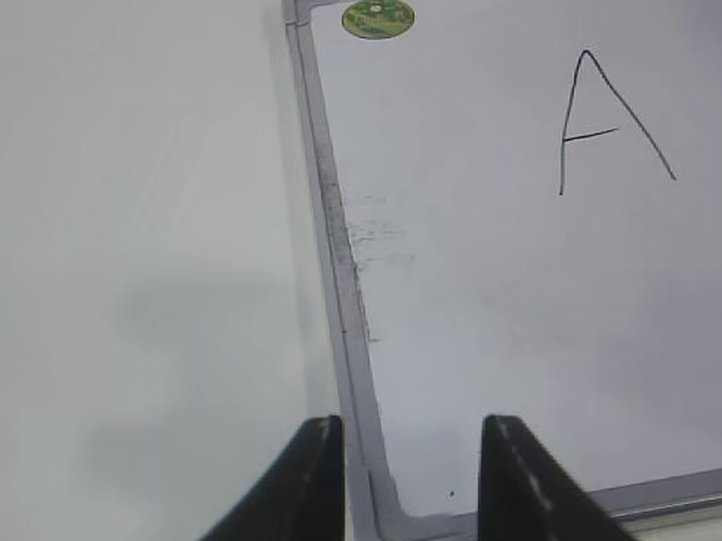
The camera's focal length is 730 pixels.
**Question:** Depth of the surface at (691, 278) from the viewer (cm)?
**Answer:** Around 37.5 centimetres

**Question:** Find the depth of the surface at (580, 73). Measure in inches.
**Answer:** Around 19.3 inches

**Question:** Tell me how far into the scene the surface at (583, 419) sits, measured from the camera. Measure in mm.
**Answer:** Around 330 millimetres

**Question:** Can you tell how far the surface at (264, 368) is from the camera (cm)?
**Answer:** Around 36.5 centimetres

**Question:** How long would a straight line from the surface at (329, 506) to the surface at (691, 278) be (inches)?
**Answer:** Around 13.0 inches

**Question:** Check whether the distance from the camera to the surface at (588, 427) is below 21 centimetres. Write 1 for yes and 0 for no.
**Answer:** 0

